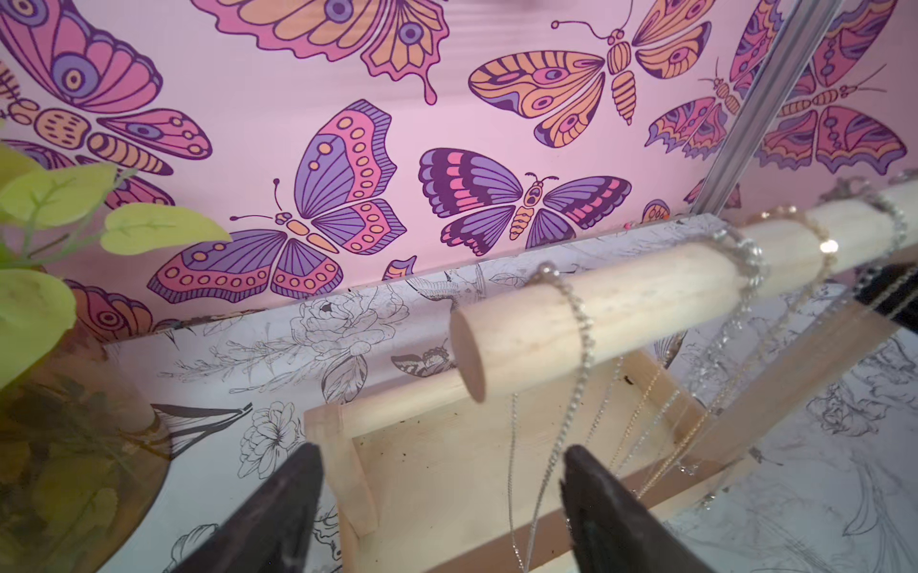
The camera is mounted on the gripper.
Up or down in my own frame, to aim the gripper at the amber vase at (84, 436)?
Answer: down
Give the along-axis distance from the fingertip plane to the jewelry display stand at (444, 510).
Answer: 8.5 cm
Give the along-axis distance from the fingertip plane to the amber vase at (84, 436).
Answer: 10.2 cm
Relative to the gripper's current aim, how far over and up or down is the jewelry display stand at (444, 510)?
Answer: 0.1 cm to the right / 17.4 cm down
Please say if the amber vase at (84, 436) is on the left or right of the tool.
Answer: left
